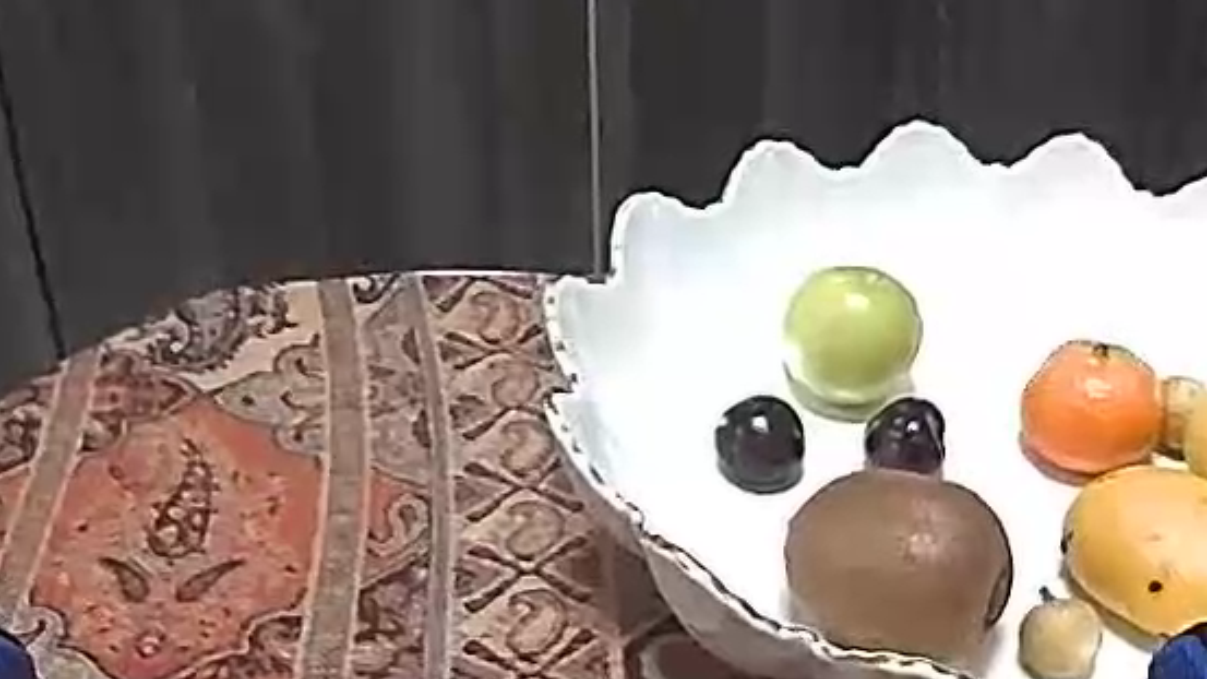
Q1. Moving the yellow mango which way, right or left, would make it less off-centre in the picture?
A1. left

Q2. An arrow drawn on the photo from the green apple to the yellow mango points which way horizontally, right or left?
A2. right

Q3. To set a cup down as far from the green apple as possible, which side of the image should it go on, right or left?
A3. left

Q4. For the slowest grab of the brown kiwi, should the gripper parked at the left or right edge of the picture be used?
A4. left

